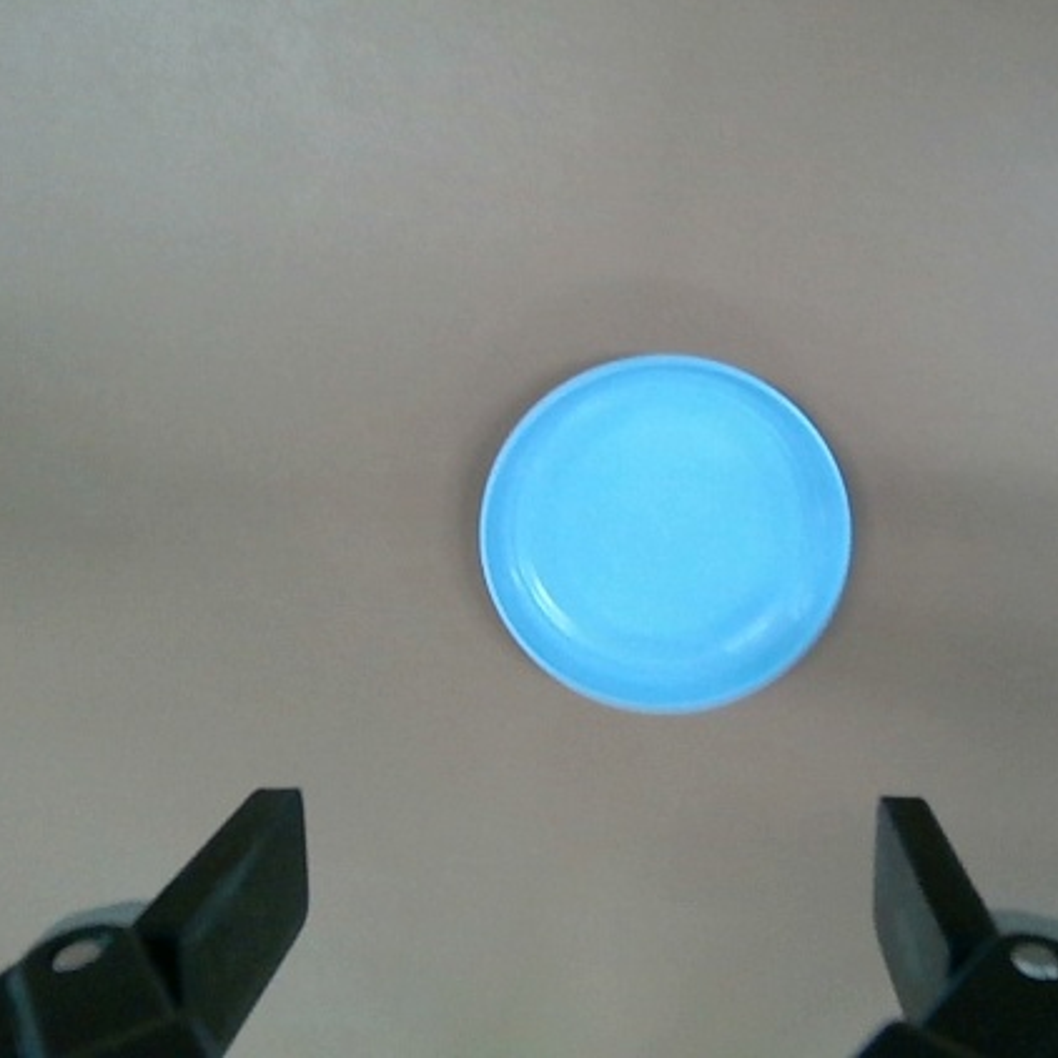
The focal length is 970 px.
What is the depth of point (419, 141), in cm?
49.6
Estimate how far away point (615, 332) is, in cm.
51.7
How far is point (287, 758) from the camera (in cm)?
57.0
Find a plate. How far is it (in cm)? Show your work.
Location: (665, 520)
Opposite edges: (537, 405), (794, 662)
Apparent size = sqrt((794 - 537)**2 + (662 - 405)**2) = 363 px
Actual size ~ 19.8 cm
Distance from the camera = focal length * actual size / apparent size = 970 * 19.8 / 363 = 52.9 cm
